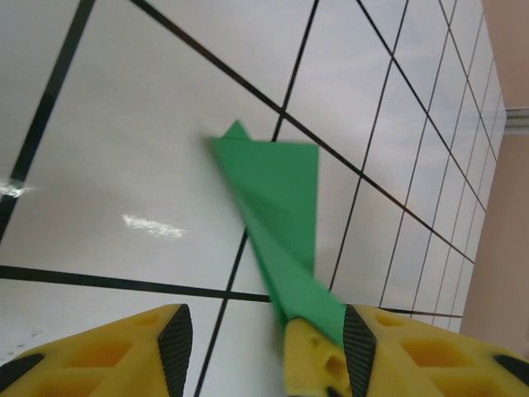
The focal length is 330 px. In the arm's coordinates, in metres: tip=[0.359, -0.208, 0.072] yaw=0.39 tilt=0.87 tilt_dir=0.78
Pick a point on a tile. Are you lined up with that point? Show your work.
Tile: at (138, 206)
Spot straight below the gripper: (156, 266)
Gap right in the image ~ -0.006 m
Gap up in the image ~ 0.026 m
Image right, in the arm's axes = (cos(yaw), sin(yaw)) = (cos(0.39), sin(0.39)) = (0.925, 0.380)
Image up, in the arm's axes = (-sin(yaw), cos(yaw)) = (-0.380, 0.925)
Move = gap right * image right + gap up * image up = -0.006 * (0.925, 0.380) + 0.026 * (-0.380, 0.925) = (-0.015, 0.022) m
Goal = tip + move = (0.359, -0.208) + (-0.015, 0.022) = (0.344, -0.186) m
Distance to move = sqrt((-0.015)**2 + 0.022**2) = 0.027 m
Lined up (within 0.02 m)? 0.027 >= 0.02, so no
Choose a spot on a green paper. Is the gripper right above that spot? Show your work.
Green paper: at (273, 177)
Spot straight below the gripper: (156, 266)
Gap right in the image ~ 0.068 m
Gap up in the image ~ 0.032 m
Image right, in the arm's axes = (cos(yaw), sin(yaw)) = (cos(0.39), sin(0.39)) = (0.925, 0.380)
Image up, in the arm's axes = (-sin(yaw), cos(yaw)) = (-0.380, 0.925)
Move = gap right * image right + gap up * image up = 0.068 * (0.925, 0.380) + 0.032 * (-0.380, 0.925) = (0.051, 0.055) m
Goal = tip + move = (0.359, -0.208) + (0.051, 0.055) = (0.410, -0.153) m
Distance to move = sqrt(0.051**2 + 0.055**2) = 0.075 m
Lined up (within 0.02 m)? 0.075 >= 0.02, so no
